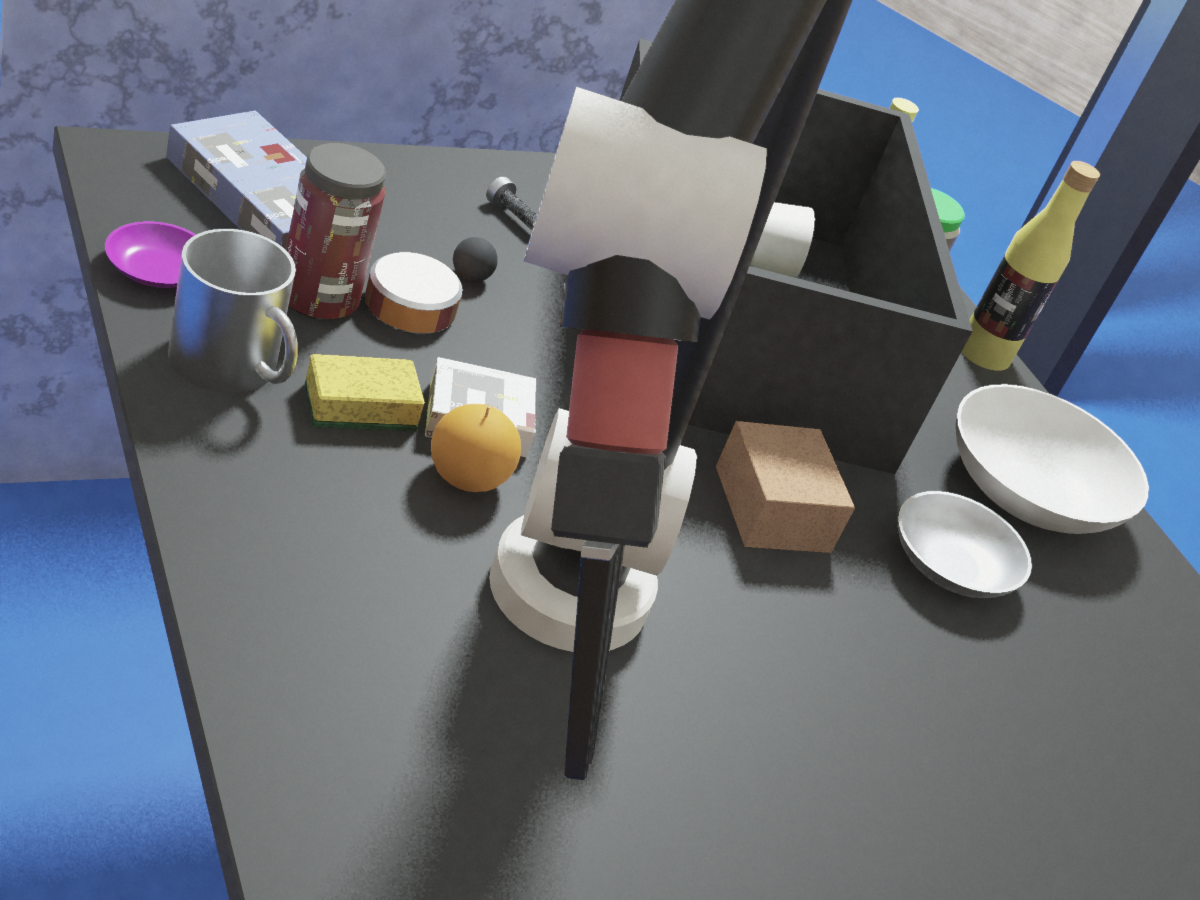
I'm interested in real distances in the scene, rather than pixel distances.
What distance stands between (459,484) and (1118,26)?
11.470ft

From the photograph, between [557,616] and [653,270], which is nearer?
[653,270]

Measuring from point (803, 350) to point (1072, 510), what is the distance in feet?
1.08

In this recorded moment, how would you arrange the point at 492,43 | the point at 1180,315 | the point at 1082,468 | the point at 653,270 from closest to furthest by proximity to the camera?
the point at 653,270
the point at 1082,468
the point at 492,43
the point at 1180,315

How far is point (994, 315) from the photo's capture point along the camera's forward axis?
1.63 meters

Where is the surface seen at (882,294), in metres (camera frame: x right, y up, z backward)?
(0.284, 0.156, -1.585)

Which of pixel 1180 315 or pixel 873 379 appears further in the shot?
pixel 1180 315

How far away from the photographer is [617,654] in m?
1.19

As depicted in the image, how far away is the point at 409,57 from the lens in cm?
196.9

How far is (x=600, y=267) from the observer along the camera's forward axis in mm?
814

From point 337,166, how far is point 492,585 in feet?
1.28

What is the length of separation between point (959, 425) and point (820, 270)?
315 millimetres

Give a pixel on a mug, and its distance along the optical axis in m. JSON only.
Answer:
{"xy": [229, 322], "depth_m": 1.241}

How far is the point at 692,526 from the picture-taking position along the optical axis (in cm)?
132.8

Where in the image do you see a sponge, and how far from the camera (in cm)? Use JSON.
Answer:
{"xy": [363, 393], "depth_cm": 128.5}

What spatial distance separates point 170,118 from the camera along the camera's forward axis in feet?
6.26

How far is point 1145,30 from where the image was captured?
303.3cm

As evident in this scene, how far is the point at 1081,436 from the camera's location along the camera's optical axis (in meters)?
1.55

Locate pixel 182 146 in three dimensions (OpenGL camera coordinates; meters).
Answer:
(-0.396, 0.288, -1.493)
